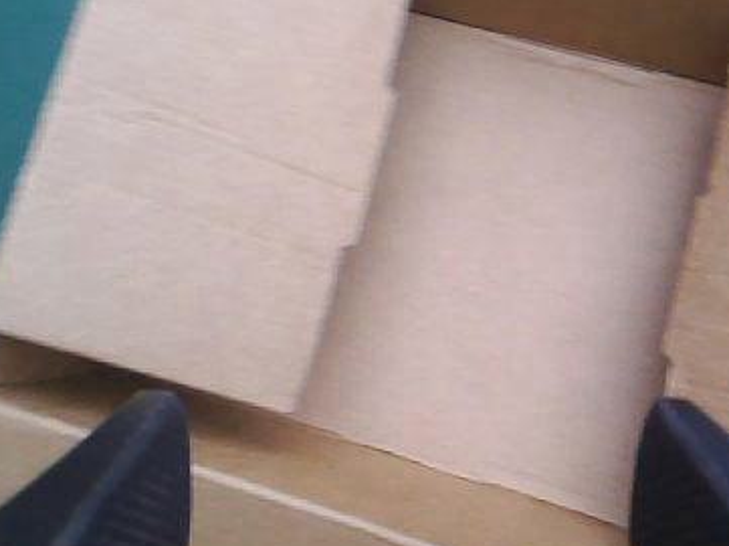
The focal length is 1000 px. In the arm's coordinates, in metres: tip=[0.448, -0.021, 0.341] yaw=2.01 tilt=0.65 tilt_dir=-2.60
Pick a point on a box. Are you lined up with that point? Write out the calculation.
Box: pixel (279, 229)
Spot straight below the gripper: (449, 489)
Offset right in the picture: about -0.054 m
Offset up in the picture: about 0.078 m
Picture right, in the arm's axes = (cos(yaw), sin(yaw)) = (cos(2.01), sin(2.01)) = (-0.425, 0.905)
Picture up, in the arm's axes = (-sin(yaw), cos(yaw)) = (-0.905, -0.425)
Move = offset right * picture right + offset up * picture up = -0.054 * (-0.425, 0.905) + 0.078 * (-0.905, -0.425) = (-0.048, -0.082) m
Goal = tip + move = (0.448, -0.021) + (-0.048, -0.082) = (0.400, -0.103) m
Length of the move = sqrt((-0.048)^2 + (-0.082)^2) = 0.095 m
Lined up (within 0.02 m)? 0.095 >= 0.02, so no
